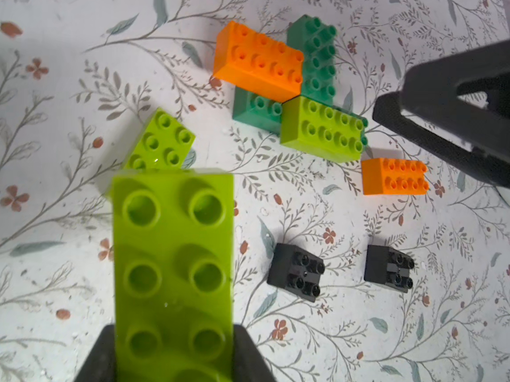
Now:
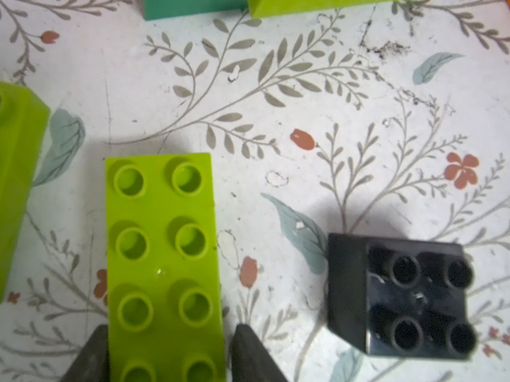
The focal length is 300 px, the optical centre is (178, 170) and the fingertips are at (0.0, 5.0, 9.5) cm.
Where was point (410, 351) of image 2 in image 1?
[299, 289]
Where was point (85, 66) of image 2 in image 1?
[203, 128]
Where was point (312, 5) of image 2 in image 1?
[300, 149]
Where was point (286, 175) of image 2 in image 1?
[268, 211]
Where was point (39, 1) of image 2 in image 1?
[191, 89]
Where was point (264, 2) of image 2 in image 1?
[288, 143]
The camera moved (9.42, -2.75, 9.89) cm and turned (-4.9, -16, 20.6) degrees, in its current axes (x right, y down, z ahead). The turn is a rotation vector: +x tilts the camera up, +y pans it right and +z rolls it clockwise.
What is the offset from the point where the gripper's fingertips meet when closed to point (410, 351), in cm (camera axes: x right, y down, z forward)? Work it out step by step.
Match in image 1: (299, 289)
Lens distortion: small
Without the rotation = (299, 289) rotated by (4.9, 16, -20.6) degrees = (444, 206)
Disparity in y = 206 - 351 = -145 px
Pixels from centre = 206 - 170 = 36 px
Depth = (focal length * move down - pixels from centre * move ahead) / disparity = (300 * (-2.75) - 36 * 9.89) / (-145) = (-825 - 356.04) / (-145) = -1181.04 / (-145) = 8.1 cm
Right of the camera ≈ 6.4 cm
Down from the camera ≈ 4.6 cm
Offset = (right, down, depth) - fingertips = (6.4, 4.6, 8.1) - (0.0, 5.0, 9.5) = (6.4, -0.4, -1.4) cm
If I closed now, would that point be between the fingertips? no
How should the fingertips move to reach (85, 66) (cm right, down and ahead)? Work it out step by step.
Match in image 1: (203, 128)
Lens distortion: small
Without the rotation = (203, 128) rotated by (4.9, 16, -20.6) degrees = (268, 76)
Disparity in x = 268 - 85 = 183 px
Pixels from centre = 268 - 178 = 90 px
Depth = (focal length * move right - pixels from centre * move ahead) / disparity = (300 * 9.42 - 90 * 9.89) / 183 = (2826 - 890.1) / 183 = 1935.9 / 183 = 10.6 cm
Right of the camera ≈ -3.3 cm
Down from the camera ≈ -3.4 cm
Offset = (right, down, depth) - fingertips = (-3.3, -3.4, 10.6) - (0.0, 5.0, 9.5) = (-3.3, -8.4, 1.1) cm
If I closed now, would that point be between the fingertips? no
